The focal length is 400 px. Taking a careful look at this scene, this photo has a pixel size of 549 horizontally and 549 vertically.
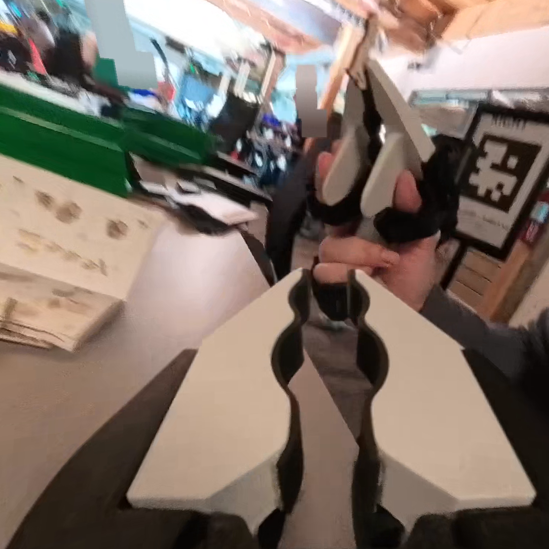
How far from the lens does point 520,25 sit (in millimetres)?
4376

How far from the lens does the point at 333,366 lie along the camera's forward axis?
1.788 m

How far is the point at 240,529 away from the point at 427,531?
2.8 cm

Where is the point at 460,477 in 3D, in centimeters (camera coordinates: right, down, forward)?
(3.2, 3.5, 6.0)

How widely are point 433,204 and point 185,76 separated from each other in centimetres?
559.5

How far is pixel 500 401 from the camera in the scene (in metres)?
0.073

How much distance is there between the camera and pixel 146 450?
73 mm

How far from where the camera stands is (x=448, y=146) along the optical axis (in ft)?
1.075

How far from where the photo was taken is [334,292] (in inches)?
10.46

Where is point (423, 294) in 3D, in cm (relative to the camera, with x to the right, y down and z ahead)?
(11.9, 1.8, 29.8)

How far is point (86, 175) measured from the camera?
456 mm

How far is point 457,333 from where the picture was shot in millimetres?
352
